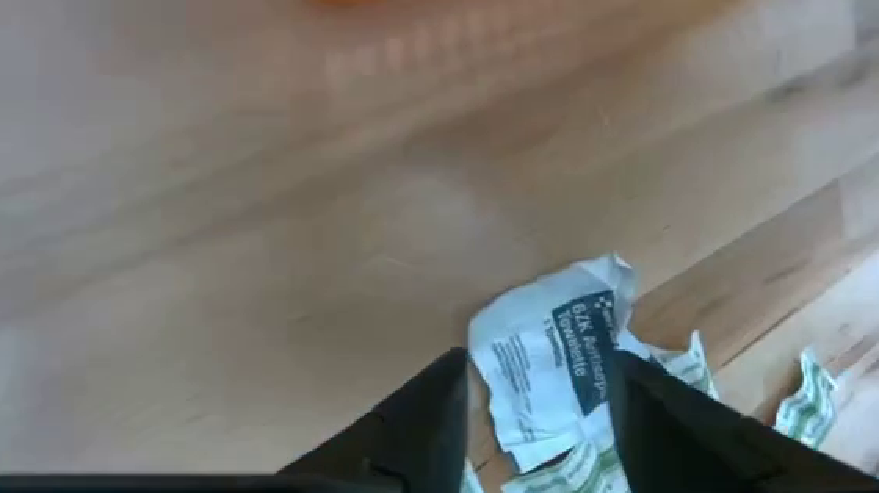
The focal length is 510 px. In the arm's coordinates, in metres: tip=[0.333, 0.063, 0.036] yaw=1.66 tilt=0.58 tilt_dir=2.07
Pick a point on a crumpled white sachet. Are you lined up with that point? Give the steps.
Crumpled white sachet: pixel (553, 352)
Spot straight below the gripper: (471, 345)
Gap right in the image ≈ 0.026 m
Gap up in the image ≈ -0.005 m
Image right, in the arm's axes = (cos(yaw), sin(yaw)) = (cos(1.66), sin(1.66)) = (-0.089, 0.996)
Image up, in the arm's axes = (-sin(yaw), cos(yaw)) = (-0.996, -0.089)
Move = gap right × image right + gap up × image up = 0.026 × (-0.089, 0.996) + (-0.005) × (-0.996, -0.089) = (0.003, 0.026) m
Target = tip + move = (0.333, 0.063) + (0.003, 0.026) = (0.336, 0.089) m
Distance to move = √(0.003² + 0.026²) = 0.026 m
Lined up (within 0.02 m)? 0.026 ≥ 0.02, so no
